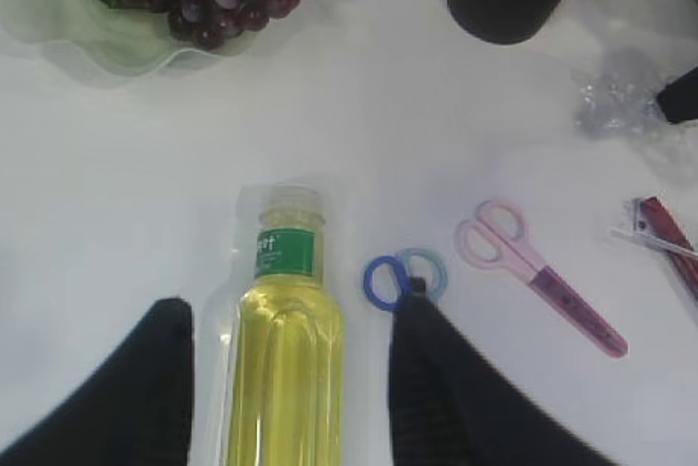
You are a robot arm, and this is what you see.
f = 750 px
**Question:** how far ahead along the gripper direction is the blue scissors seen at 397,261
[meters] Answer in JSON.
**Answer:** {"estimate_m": 0.321}

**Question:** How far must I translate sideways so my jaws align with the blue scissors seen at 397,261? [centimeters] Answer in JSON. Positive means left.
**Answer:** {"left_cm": -7.1}

